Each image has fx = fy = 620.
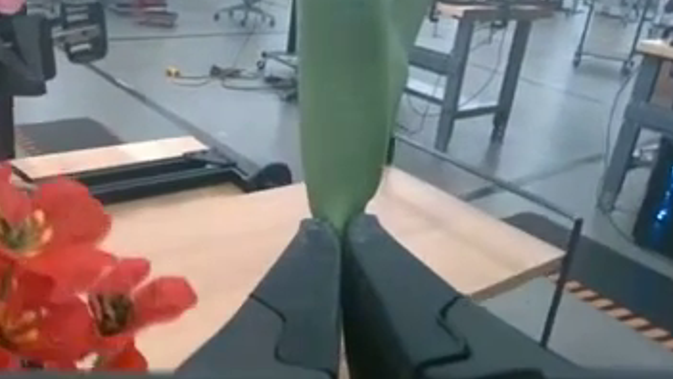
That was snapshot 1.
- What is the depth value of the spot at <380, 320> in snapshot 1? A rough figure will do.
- The spot at <380, 320> in snapshot 1 sits about 75 mm away.
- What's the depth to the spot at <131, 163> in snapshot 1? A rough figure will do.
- It's 859 mm away.
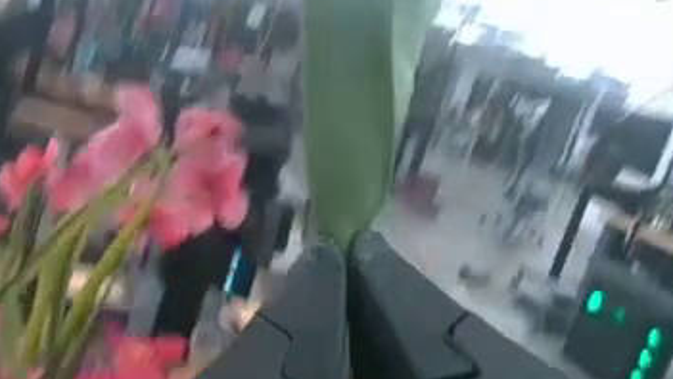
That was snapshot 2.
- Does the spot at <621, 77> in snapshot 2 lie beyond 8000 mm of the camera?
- no
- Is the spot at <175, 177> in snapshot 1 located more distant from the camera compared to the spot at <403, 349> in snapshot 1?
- yes
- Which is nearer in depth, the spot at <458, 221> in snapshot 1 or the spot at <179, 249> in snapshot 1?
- Looks like the spot at <179, 249> in snapshot 1.
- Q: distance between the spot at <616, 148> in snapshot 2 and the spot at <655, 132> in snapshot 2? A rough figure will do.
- About 229 mm.
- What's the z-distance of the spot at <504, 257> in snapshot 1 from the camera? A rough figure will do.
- Looks like 497 mm.
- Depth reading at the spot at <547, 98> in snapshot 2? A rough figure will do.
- Depth: 4037 mm.
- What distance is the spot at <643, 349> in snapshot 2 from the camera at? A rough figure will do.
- It's about 3810 mm away.
